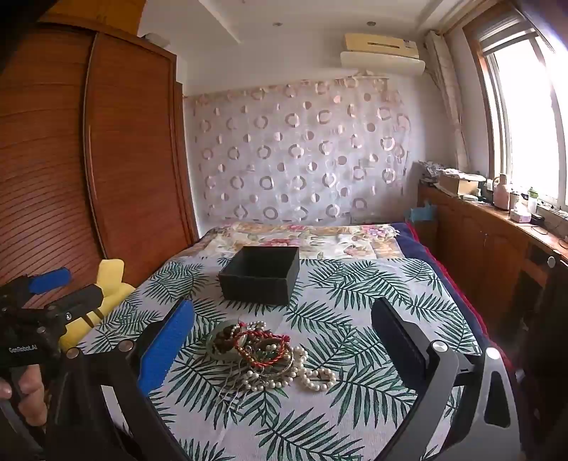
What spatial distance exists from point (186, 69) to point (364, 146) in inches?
89.53

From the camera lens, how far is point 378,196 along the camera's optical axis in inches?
81.05

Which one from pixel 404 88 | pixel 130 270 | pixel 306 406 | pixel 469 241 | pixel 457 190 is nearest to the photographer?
pixel 306 406

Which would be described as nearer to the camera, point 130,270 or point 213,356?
point 213,356

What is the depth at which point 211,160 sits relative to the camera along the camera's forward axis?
220.8 cm

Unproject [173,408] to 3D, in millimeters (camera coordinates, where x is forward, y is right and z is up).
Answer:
(183, -135, -209)

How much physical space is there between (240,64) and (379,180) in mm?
1954

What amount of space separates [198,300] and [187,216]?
1.237 meters

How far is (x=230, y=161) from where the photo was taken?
86.24 inches

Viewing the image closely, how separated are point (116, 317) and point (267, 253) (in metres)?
0.372

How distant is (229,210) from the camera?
7.841 feet

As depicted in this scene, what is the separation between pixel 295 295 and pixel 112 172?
3.352 ft

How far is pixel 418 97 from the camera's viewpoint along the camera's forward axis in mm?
1605

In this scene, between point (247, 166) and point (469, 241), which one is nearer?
point (469, 241)

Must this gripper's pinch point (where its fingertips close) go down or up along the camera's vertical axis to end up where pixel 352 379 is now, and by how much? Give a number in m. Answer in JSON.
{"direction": "down", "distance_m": 0.136}

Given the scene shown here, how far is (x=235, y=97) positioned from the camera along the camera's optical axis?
1.927 metres

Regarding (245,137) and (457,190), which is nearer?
(457,190)

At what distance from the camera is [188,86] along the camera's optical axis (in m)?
1.933

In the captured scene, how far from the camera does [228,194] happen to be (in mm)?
2322

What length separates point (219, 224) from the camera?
2464 millimetres

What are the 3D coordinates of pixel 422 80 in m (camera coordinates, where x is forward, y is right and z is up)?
(1.512, 1.504, 1.711)

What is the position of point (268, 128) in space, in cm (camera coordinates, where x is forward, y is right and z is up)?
(201.0, -14.5, 111.3)

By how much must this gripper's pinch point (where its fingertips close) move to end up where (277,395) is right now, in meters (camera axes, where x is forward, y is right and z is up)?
(0.082, -0.008, -0.149)

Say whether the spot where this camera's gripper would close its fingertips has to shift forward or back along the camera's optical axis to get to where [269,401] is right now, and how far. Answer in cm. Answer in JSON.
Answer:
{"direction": "forward", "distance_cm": 7.4}

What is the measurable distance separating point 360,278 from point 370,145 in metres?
1.920

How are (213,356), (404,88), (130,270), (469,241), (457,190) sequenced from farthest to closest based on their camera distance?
(404,88) → (457,190) → (469,241) → (130,270) → (213,356)

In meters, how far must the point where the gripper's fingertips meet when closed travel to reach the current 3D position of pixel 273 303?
0.260
